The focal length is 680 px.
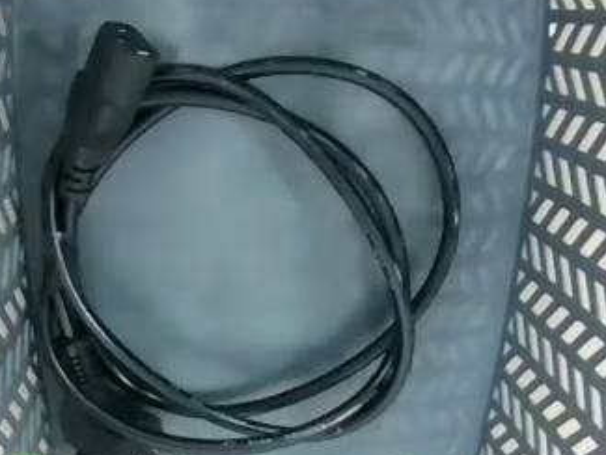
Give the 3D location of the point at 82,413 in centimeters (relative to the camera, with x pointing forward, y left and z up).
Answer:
(25.3, 8.8, -7.3)

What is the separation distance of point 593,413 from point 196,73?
18.2cm

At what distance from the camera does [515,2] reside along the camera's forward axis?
243 mm

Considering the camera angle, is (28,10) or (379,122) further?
(379,122)

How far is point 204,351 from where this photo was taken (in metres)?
0.27

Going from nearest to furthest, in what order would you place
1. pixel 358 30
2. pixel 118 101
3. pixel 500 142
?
1. pixel 118 101
2. pixel 358 30
3. pixel 500 142

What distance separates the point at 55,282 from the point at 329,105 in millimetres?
122

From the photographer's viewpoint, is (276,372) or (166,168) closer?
(166,168)

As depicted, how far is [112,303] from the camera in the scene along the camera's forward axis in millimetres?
261

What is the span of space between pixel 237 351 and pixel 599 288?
145 millimetres

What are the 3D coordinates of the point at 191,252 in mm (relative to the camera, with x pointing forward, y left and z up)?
(260, 43, -9)

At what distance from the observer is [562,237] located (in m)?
0.24

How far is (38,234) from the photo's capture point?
24.4 cm

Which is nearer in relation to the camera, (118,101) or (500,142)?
(118,101)

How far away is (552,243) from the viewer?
251 millimetres

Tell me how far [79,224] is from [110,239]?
0.01 metres

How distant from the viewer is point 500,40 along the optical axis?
0.25m

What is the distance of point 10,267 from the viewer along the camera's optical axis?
0.749 ft

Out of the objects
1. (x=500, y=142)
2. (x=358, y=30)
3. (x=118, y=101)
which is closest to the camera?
(x=118, y=101)

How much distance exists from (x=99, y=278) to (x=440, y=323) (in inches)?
5.63

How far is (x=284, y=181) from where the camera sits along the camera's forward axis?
10.13 inches

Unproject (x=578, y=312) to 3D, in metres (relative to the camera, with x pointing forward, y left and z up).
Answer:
(0.233, -0.101, -0.029)
